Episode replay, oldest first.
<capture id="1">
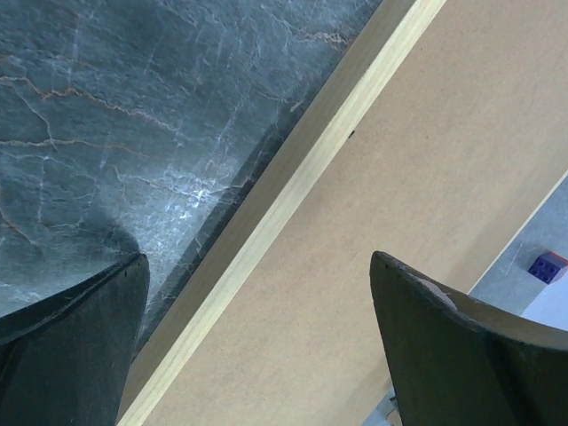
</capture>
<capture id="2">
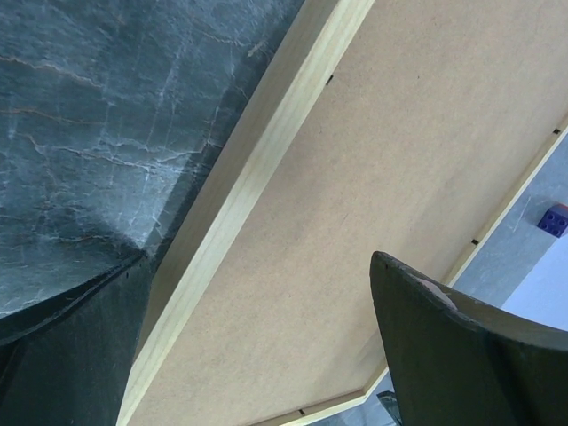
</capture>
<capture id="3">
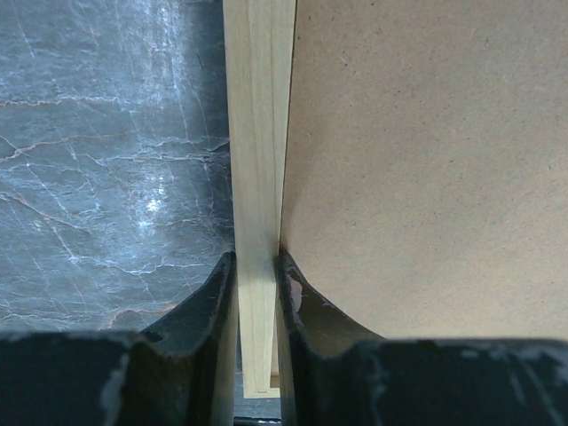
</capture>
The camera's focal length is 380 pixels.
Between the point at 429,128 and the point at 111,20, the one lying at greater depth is the point at 429,128.
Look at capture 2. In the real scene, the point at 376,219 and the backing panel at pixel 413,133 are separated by 5 cm, point to point.
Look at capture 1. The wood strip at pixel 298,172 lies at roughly 16 cm from the camera.
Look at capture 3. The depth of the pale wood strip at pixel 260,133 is 11 cm.
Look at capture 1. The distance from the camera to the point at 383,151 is 20 cm.
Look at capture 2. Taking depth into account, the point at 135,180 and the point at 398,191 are 16 cm apart.
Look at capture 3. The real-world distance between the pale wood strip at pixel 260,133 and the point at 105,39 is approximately 5 cm.
